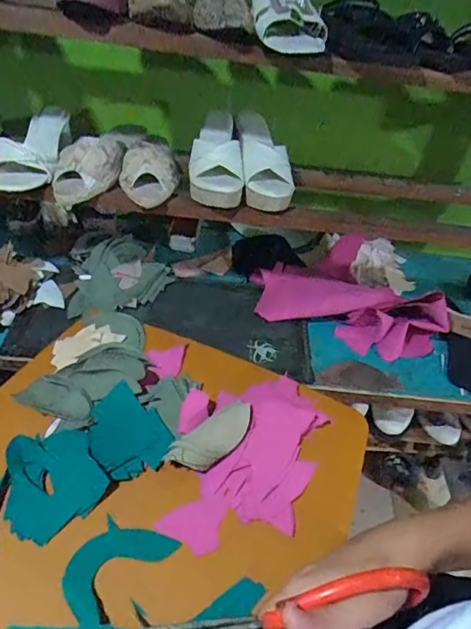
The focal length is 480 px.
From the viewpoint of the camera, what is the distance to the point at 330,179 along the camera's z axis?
37.74 inches

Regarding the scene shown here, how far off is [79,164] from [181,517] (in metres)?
0.534

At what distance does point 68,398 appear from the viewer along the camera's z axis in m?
0.638

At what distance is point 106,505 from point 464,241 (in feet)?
2.321

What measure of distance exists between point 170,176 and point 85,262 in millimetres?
287

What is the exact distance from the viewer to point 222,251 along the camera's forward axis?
45.54 inches

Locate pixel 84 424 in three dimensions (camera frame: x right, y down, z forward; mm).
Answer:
(-191, 138, 602)

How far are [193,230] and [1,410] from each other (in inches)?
25.11

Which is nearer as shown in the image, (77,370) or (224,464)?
(224,464)

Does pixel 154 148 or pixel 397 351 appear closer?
pixel 154 148

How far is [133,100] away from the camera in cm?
105.1

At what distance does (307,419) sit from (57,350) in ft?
1.259

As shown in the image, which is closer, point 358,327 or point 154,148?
point 154,148

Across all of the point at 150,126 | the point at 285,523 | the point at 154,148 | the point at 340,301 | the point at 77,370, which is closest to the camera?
the point at 285,523

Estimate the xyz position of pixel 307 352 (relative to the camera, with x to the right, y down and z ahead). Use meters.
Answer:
(0.141, 0.076, 0.943)

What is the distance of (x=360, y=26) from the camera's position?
67.6 centimetres

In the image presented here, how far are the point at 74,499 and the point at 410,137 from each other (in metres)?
0.888

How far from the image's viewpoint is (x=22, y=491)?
54.4 centimetres

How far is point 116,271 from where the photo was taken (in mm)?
977

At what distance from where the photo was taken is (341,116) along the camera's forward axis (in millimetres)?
977

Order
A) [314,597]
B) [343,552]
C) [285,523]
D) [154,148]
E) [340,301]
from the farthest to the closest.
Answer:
1. [340,301]
2. [154,148]
3. [285,523]
4. [343,552]
5. [314,597]

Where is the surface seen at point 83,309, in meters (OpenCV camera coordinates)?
(-0.293, -0.010, 0.922)

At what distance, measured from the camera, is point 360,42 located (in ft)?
2.394
